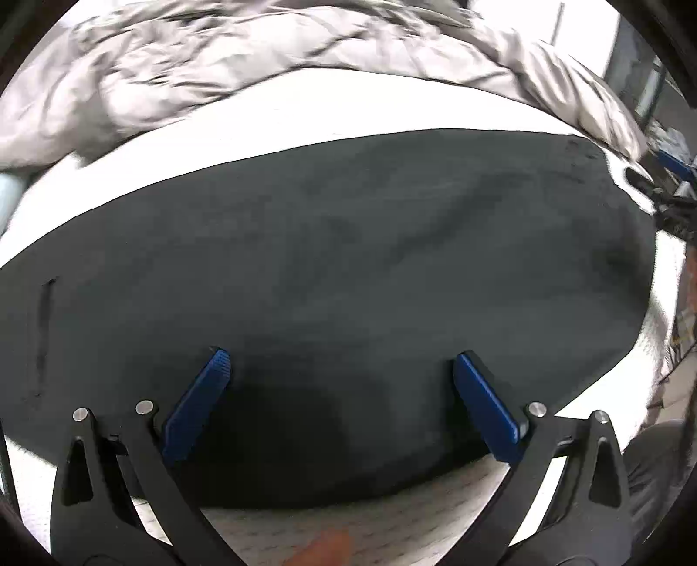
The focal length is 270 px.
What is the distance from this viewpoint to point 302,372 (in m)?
0.12

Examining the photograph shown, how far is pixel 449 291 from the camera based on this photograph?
5.81 inches

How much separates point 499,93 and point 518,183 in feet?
1.86

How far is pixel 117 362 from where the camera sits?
0.380 feet

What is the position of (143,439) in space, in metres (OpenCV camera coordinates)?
(-0.056, 0.046, 0.050)

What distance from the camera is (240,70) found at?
35.9 cm

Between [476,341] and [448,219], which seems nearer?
[476,341]

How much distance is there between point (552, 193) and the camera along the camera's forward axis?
0.21 m

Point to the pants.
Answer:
[349,261]

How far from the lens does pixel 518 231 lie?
17.8 centimetres

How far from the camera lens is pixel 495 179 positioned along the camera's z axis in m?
0.21

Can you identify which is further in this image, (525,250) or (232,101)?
(232,101)

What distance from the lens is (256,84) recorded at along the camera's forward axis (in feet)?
1.33

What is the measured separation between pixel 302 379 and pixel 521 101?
33.93 inches

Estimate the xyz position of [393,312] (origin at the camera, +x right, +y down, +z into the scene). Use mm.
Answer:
(27, 19, 140)

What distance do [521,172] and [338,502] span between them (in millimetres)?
316

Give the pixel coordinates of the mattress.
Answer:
(305, 109)

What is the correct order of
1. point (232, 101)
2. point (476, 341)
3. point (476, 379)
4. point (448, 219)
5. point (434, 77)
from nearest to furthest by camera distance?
point (476, 379), point (476, 341), point (448, 219), point (232, 101), point (434, 77)

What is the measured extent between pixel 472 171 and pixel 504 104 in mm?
463
